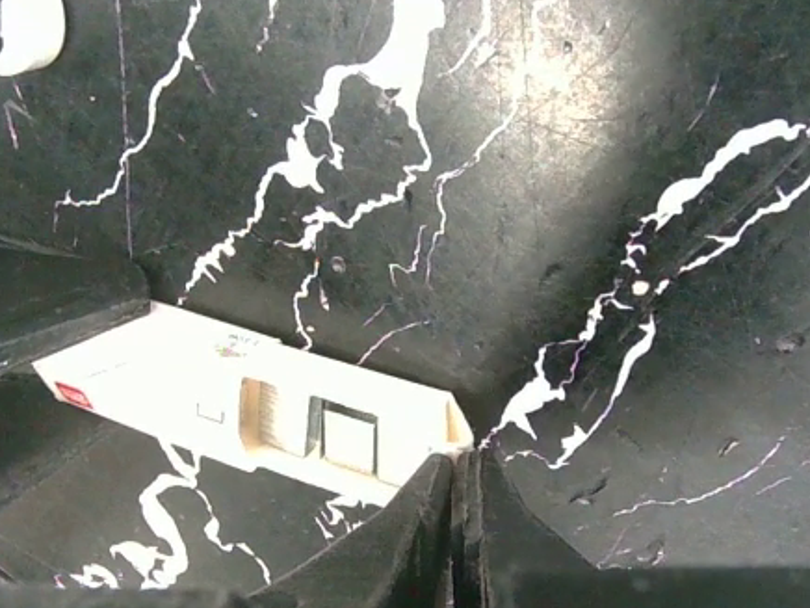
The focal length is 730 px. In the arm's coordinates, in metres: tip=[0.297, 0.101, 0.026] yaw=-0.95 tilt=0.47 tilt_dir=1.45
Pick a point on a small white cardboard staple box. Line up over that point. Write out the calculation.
Small white cardboard staple box: pixel (216, 389)
Spot straight below the gripper: (480, 424)
Gap right in the picture ≈ -0.053 m
Gap up in the picture ≈ 0.008 m
Picture right, in the arm's axes = (cos(yaw), sin(yaw)) = (cos(-0.95), sin(-0.95)) = (0.582, -0.813)
Picture up, in the arm's axes = (-sin(yaw), cos(yaw)) = (0.813, 0.582)
Move = gap right × picture right + gap up × picture up = -0.053 × (0.582, -0.813) + 0.008 × (0.813, 0.582) = (-0.024, 0.048) m
New position = tip + move = (0.297, 0.101) + (-0.024, 0.048) = (0.273, 0.149) m
Distance to move = √((-0.024)² + 0.048²) = 0.054 m
Lined up before the move (within 0.02 m)? 0.054 ≥ 0.02, so no
